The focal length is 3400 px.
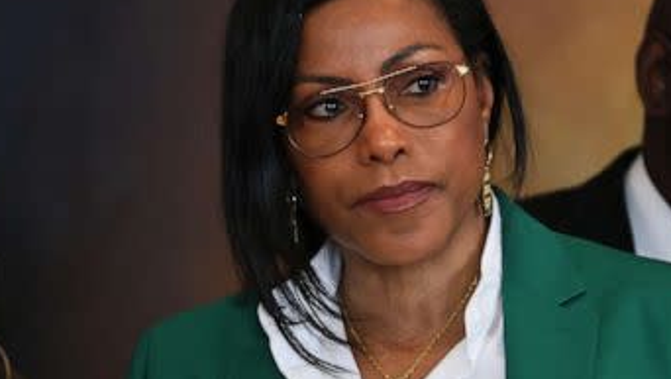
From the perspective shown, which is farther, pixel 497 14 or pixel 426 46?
pixel 497 14

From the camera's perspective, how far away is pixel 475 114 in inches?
220

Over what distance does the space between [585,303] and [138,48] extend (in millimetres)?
2922

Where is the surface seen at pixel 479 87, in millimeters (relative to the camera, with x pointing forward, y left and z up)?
(5804, -246, 174)

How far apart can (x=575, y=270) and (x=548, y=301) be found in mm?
133

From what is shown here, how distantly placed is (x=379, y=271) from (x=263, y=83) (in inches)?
19.7

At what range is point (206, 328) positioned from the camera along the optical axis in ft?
19.5

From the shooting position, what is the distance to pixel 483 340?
552 cm

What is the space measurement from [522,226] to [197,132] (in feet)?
8.85

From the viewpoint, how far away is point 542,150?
8729 millimetres

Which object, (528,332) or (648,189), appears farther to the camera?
(648,189)

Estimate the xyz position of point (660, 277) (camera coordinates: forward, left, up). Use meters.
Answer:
(5.50, -0.52, -0.14)

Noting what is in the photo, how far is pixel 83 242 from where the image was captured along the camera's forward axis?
8165 mm

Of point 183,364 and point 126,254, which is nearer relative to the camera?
point 183,364

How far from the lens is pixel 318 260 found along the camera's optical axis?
6.01m

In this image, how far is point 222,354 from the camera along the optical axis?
231 inches

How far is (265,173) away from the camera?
5761 mm

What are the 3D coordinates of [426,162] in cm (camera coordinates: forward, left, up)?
(536, -14, 4)

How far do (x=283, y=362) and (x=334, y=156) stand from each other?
0.41 meters

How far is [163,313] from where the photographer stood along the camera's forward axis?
27.3 ft

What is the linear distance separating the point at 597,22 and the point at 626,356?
11.4ft
